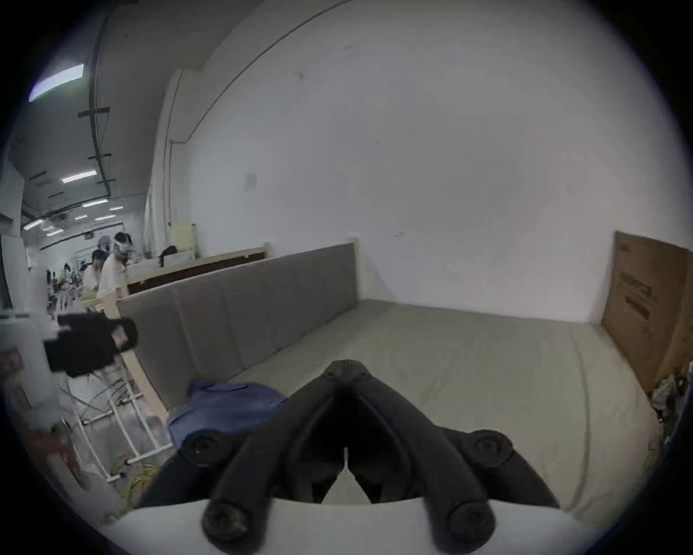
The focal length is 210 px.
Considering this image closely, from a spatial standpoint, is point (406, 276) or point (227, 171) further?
point (227, 171)

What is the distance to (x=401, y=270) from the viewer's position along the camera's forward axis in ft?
3.660

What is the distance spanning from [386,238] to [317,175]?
2.127 ft

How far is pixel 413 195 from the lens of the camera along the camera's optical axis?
3.176 ft

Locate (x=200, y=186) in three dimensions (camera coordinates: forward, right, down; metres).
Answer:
(2.544, -2.340, -1.460)

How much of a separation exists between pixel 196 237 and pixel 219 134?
173.0cm

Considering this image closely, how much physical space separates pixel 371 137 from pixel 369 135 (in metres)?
0.020

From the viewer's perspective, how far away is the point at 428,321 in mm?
882

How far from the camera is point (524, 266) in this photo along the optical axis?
2.386ft

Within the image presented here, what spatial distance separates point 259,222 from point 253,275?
1324mm

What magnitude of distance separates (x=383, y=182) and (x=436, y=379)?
0.976 m

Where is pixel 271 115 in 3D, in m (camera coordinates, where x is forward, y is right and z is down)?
(1.371, -0.663, -1.444)

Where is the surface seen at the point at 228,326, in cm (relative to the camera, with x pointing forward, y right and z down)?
(57.0, -37.3, 15.4)

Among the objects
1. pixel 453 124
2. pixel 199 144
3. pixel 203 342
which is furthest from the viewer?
pixel 199 144

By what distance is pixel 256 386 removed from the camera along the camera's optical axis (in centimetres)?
53.1

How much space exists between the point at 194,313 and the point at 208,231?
285.9 centimetres

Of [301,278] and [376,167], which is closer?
[301,278]

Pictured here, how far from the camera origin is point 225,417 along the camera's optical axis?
15.12 inches

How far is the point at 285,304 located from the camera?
2.488 feet

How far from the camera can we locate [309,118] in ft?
3.879

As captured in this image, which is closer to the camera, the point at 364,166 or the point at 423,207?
the point at 423,207

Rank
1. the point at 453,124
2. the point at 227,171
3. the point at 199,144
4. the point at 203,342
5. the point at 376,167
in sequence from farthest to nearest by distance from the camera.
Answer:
the point at 199,144, the point at 227,171, the point at 376,167, the point at 453,124, the point at 203,342

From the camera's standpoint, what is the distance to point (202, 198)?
2.551 metres
